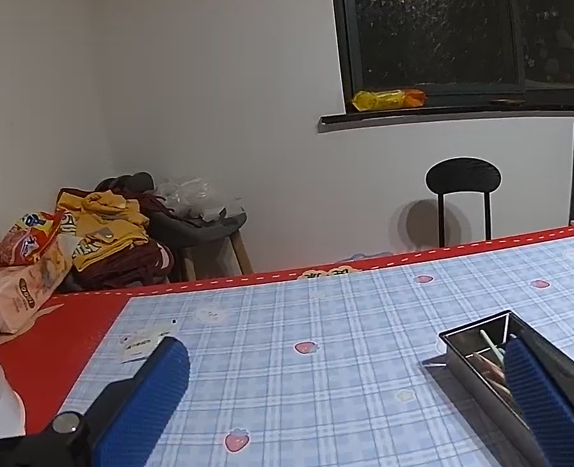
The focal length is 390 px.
Pick the farther one: the point at (315, 179) or the point at (41, 275).
The point at (315, 179).
what is distance of the point at (284, 223) to the camera
Use centimetres.
139.9 cm.
does the point at (199, 36) exceed 200 cm in distance from the camera
No.
How far into the scene is the point at (214, 255), counting from the camera? Use centimetres.
129.4 cm.
Which one is closer up, the point at (38, 87) or the point at (324, 415)?
The point at (324, 415).
Checking: how far is the point at (41, 275) from the point at (315, 179)? Use centimetres.
93.7 cm.
how far the point at (199, 36) from the point at (284, 223)
Use centimetres.
72.6 cm.
The point at (38, 87) to the point at (324, 415), how far? Use centimetres.
104.1 cm.
